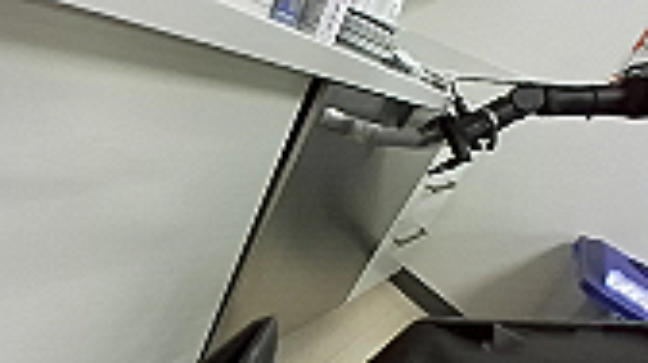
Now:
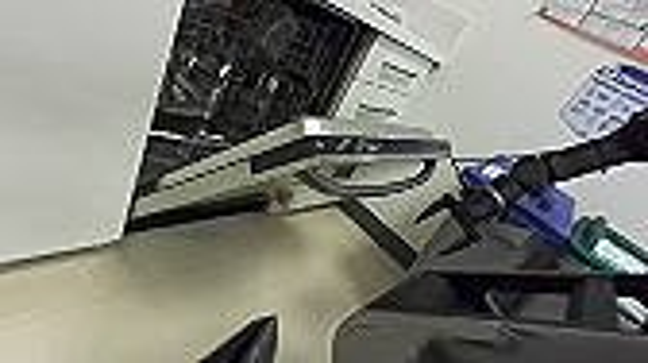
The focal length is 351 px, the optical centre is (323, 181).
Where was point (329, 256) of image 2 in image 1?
hidden
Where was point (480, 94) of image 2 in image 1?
hidden
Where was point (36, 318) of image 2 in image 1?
out of view
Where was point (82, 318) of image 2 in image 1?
out of view
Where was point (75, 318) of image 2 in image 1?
out of view
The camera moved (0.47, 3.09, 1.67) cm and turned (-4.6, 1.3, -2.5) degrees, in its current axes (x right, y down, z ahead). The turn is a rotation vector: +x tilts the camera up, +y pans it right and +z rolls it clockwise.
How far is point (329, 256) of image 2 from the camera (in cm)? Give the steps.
Match in image 1: hidden, so can't triangulate
Estimated depth ≈ 152.3 cm
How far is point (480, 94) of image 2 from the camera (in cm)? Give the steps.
Match in image 1: hidden, so can't triangulate
Estimated depth ≈ 140.2 cm
